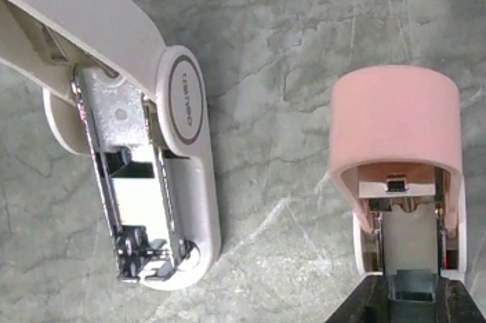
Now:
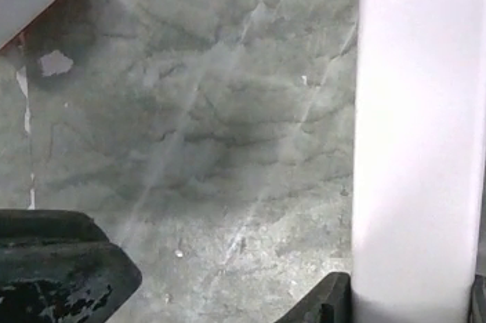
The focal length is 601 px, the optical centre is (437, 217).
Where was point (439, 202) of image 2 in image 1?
out of view
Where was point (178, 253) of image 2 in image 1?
out of view
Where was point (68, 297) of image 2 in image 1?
moved
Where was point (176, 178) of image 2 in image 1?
out of view
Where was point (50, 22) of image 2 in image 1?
out of view
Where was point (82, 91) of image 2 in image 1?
out of view
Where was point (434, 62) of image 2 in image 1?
out of view
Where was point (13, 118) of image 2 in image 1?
out of view
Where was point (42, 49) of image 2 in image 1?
out of view
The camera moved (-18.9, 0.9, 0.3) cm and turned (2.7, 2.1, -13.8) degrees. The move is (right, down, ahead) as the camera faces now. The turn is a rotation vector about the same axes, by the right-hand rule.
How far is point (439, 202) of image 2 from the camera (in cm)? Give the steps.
Match in image 1: out of view, so can't triangulate
Depth by eye ≈ 12.8 cm
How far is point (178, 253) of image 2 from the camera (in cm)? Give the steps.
Match in image 1: out of view, so can't triangulate
Depth by eye ≈ 17.5 cm
